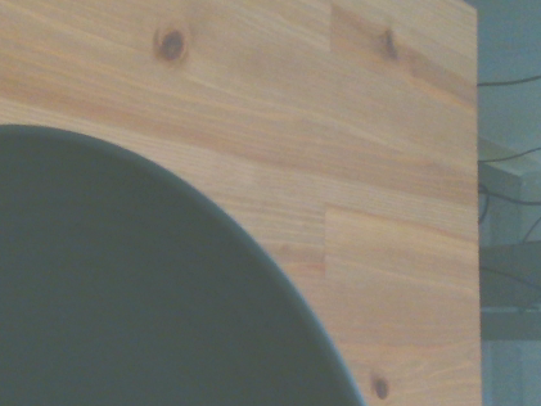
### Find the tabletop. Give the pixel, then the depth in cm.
x=248, y=61, 43.3 centimeters

